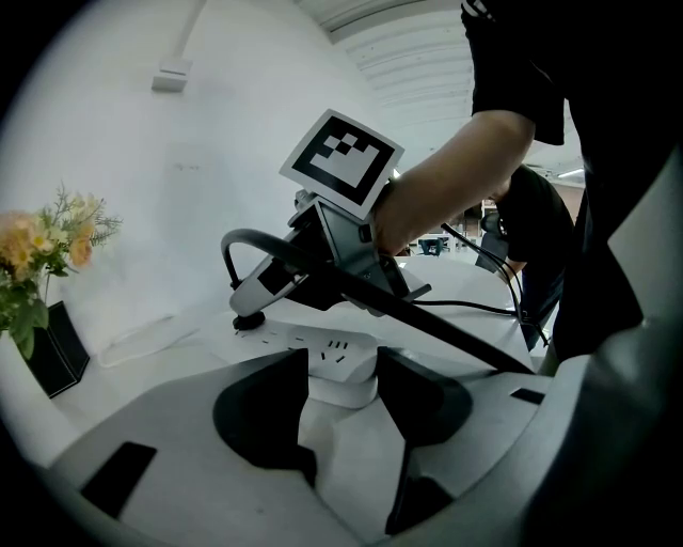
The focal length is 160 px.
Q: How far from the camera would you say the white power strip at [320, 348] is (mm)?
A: 121 mm
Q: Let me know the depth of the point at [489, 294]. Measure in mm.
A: 216 mm
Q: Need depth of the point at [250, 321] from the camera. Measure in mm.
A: 150 mm
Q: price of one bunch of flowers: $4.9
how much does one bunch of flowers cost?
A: one bunch costs $4.9.
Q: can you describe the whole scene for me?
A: it's a bright white room seen through a fisheye lens, with a gripper's dark jaws in the foreground and a white power strip just beyond them. a person in a black short-sleeved top is holding a device with a black and white marker and a thick dark cable, and someone else in dark clothes is behind. on the left there's a dark vase with yellow and peach flowers.
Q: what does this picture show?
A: a wide-angle view past a gripper's black jaws, with someone's arm reaching to a device with a square black and white marker over a white surface.
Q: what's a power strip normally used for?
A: it's for plugging several electrical devices into one outlet.
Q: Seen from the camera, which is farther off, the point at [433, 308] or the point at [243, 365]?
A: the point at [433, 308]
